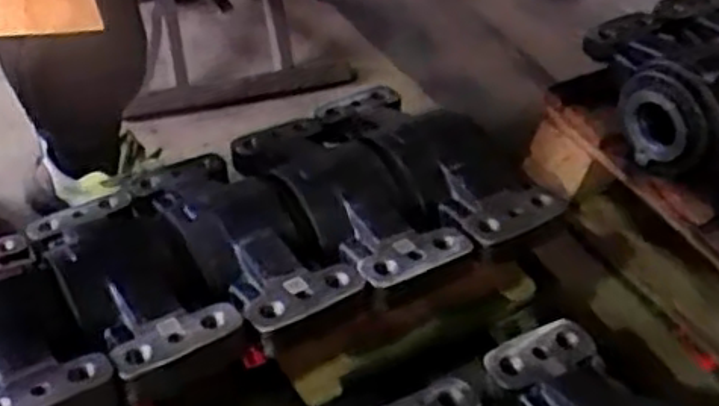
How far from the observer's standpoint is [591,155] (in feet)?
3.131

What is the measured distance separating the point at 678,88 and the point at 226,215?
18.97 inches

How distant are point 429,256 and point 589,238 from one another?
16.82 inches

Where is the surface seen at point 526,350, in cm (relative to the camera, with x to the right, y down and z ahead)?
(11.5, 10.1, 64.4)

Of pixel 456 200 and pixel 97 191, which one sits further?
pixel 97 191

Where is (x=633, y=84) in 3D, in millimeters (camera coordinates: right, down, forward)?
(274, -124, 898)

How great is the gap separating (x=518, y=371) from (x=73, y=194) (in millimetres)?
449

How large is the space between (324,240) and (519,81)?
623 millimetres

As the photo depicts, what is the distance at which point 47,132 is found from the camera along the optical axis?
0.796 m

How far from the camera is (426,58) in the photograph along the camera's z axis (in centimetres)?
121.4

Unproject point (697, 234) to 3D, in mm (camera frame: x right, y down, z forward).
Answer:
(318, 25, 876)

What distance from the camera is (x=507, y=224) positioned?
2.135 feet

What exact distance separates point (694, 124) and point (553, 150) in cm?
17.4

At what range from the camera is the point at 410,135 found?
70.9cm

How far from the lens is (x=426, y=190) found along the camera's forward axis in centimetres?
68.0

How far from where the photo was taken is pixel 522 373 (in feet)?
2.050

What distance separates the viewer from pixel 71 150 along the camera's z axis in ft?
2.656

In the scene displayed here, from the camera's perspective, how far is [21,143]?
37.00 inches

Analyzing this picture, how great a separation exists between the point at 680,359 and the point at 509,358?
14.25 inches
